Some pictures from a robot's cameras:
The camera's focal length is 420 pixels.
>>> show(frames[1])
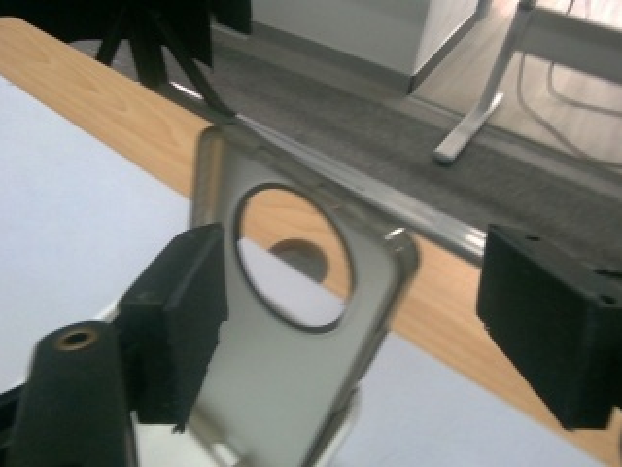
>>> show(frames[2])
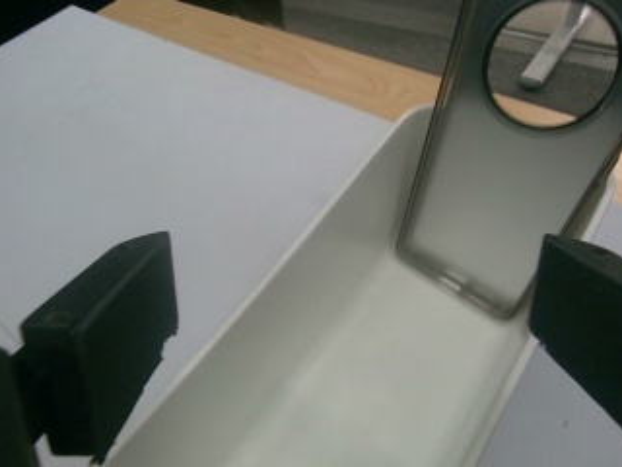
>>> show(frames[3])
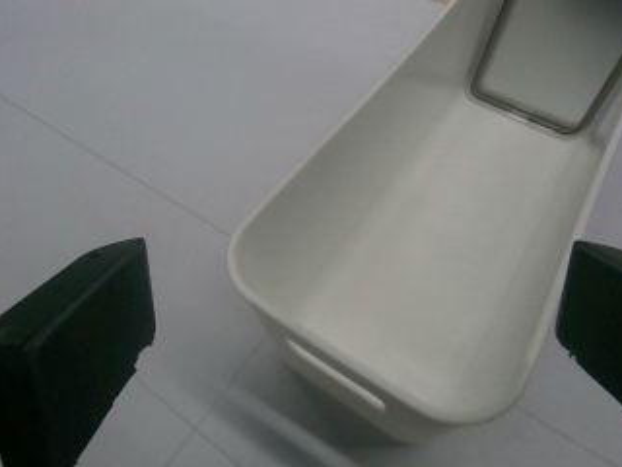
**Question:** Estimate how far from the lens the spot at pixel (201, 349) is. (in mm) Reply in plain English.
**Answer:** Roughly 223 mm.

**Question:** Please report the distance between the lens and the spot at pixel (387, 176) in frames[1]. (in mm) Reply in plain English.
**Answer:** It's 1345 mm away.

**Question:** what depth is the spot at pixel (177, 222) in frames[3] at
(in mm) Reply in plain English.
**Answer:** Its depth is about 269 mm.

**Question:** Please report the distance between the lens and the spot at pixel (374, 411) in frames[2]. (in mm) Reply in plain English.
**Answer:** It's roughly 220 mm from the lens.

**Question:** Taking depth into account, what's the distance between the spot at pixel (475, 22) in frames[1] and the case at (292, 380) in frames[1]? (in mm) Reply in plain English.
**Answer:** Estimated: 2349 mm.

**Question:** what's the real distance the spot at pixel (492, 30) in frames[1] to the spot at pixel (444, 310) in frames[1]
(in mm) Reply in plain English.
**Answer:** It comes to 2223 mm.

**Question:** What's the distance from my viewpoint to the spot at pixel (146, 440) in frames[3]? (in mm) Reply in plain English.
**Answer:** 200 mm, roughly.

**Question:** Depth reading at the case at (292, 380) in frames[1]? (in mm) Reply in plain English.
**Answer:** The camera is 160 mm from the case at (292, 380) in frames[1].

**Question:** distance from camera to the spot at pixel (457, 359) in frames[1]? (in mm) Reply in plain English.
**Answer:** Roughly 278 mm.

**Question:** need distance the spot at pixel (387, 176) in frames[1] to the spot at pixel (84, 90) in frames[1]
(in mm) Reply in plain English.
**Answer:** Best guess: 1016 mm.

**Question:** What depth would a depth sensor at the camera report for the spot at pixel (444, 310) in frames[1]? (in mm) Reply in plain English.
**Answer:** 301 mm.

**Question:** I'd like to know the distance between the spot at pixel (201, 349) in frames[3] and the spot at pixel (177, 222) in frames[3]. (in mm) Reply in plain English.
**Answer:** About 86 mm, straight-line.

